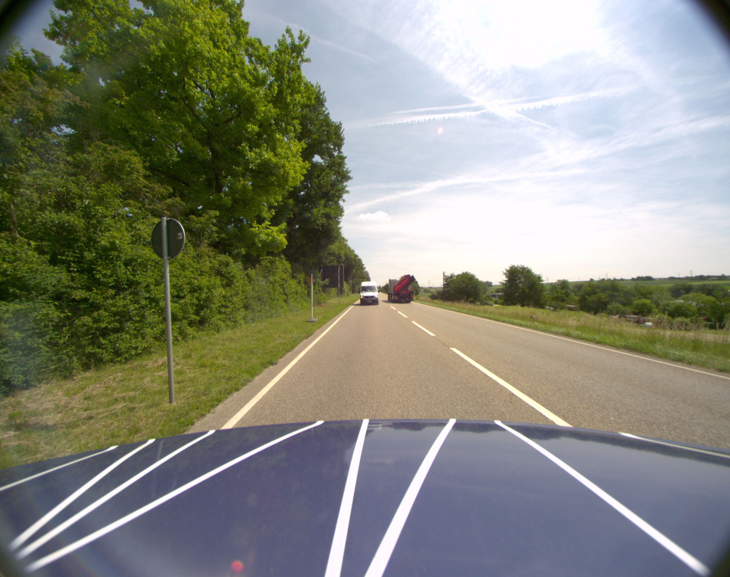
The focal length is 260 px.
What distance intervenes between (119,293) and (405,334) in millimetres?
7975

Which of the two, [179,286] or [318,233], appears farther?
[318,233]

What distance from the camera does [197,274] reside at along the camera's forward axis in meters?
8.40

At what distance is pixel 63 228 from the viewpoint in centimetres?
446

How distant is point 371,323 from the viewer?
42.8 ft

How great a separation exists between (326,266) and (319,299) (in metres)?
7.53

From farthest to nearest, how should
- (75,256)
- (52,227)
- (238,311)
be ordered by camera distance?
(238,311) > (75,256) > (52,227)

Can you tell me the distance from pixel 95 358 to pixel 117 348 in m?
0.40

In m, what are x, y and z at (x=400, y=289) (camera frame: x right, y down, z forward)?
(3.90, -0.20, 28.93)

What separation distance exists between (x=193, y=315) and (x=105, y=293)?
325cm

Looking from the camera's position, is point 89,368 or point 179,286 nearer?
point 89,368

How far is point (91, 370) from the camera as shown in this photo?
4.98 m

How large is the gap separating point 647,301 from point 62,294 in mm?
119051

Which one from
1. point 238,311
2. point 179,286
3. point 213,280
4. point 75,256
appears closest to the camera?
point 75,256

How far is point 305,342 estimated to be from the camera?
845cm

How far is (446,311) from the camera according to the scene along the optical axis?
66.6 ft

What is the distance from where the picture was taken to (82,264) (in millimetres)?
5053

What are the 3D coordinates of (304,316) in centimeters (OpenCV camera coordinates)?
(-387, 157, 1601)

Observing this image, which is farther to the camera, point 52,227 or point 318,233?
point 318,233

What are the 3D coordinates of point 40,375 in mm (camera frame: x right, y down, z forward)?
(-5305, 1363, 4171)

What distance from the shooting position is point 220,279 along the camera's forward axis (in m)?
9.63

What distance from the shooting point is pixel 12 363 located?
12.2 ft

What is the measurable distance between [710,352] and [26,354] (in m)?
15.0
